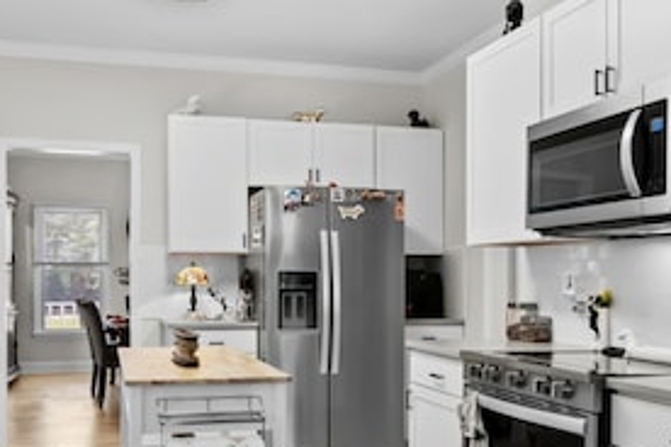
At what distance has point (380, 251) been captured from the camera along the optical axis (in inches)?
198

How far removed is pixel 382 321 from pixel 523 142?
6.55 ft

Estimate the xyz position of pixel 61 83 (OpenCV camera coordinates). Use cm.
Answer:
(-190, -96, 533)

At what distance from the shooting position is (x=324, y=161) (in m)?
5.52

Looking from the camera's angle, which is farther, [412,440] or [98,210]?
[98,210]

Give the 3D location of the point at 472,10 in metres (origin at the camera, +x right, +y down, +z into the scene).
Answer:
(0.79, -1.24, 4.75)

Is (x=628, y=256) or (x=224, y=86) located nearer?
(x=628, y=256)

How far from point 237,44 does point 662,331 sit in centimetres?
346

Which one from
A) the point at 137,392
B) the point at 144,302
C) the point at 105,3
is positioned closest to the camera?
the point at 137,392

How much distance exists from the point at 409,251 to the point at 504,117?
226cm

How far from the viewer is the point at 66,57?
17.5 ft

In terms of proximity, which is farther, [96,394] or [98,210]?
[98,210]

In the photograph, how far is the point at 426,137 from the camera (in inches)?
227

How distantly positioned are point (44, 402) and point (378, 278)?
386 cm

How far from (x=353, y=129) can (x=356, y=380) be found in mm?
1788

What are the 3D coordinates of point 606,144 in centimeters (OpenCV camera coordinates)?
(89, -25, 268)

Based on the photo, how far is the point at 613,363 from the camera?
2.61m

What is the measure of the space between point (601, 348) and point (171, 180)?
125 inches

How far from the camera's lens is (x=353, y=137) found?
5581 millimetres

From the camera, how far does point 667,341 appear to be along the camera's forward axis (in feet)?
9.51

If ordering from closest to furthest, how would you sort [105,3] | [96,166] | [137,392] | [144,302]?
[137,392] → [105,3] → [144,302] → [96,166]

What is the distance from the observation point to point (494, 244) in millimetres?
3572

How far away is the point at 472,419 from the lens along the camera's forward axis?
2.79 metres
